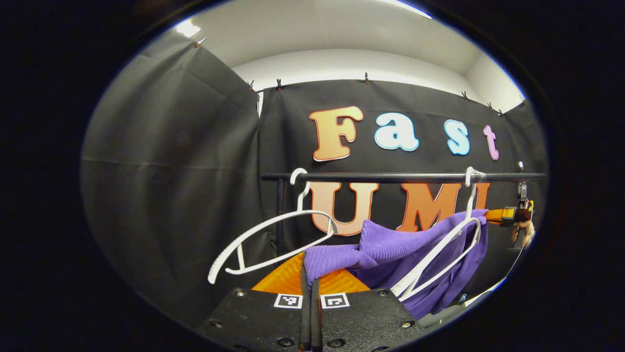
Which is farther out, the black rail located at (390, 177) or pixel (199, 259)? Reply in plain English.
Between pixel (199, 259) and the black rail located at (390, 177), the one that lies farther from the camera is pixel (199, 259).
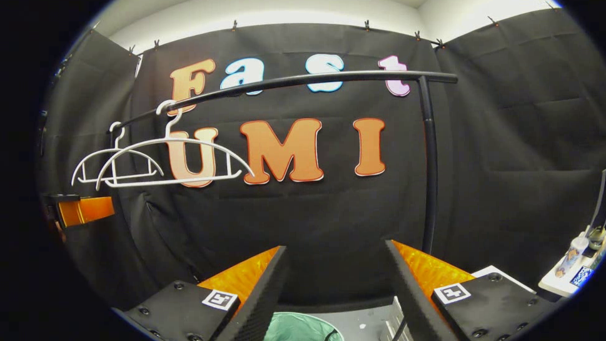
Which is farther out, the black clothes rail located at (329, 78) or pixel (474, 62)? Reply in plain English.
Between pixel (474, 62) and the black clothes rail located at (329, 78), the one that lies farther from the camera is pixel (474, 62).
